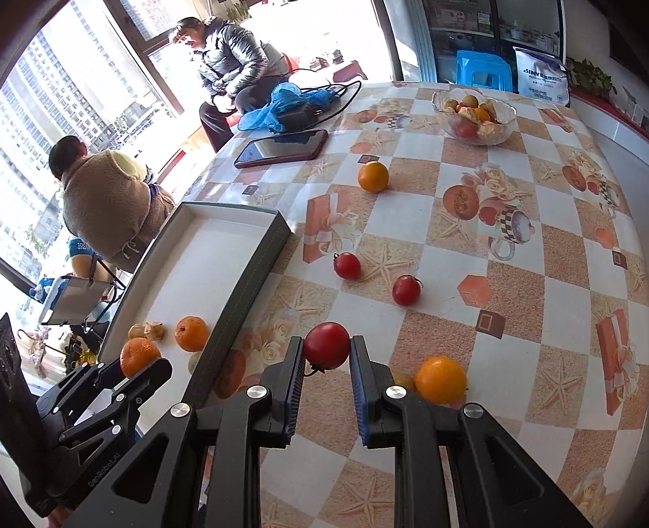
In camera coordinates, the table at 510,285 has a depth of 17.8 cm.
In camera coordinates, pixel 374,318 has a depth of 20.4 cm.
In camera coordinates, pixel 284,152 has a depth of 36.8 cm.
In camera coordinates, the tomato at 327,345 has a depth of 10.5 cm.
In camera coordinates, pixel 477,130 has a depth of 24.6 cm.
